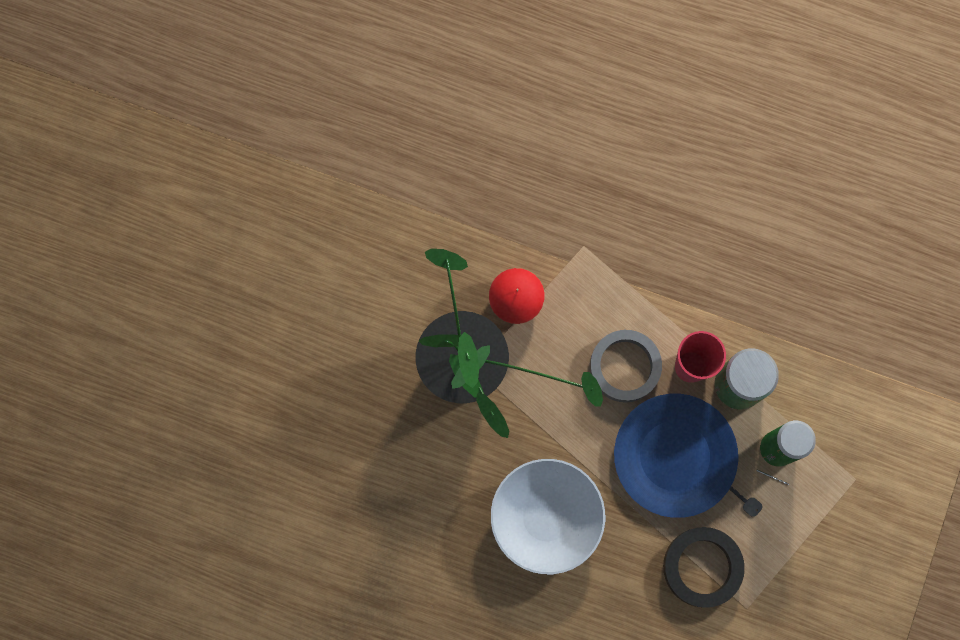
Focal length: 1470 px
depth at the plate seen at (676, 455) (cm):
214
the spot at (540, 490) distance from the plate seen at (676, 455) (cm):
21
the can seen at (788, 443) depth from viewpoint (cm):
202
the spot at (540, 490) depth from viewpoint (cm):
214
distance camera to the key seen at (749, 503) (cm):
213
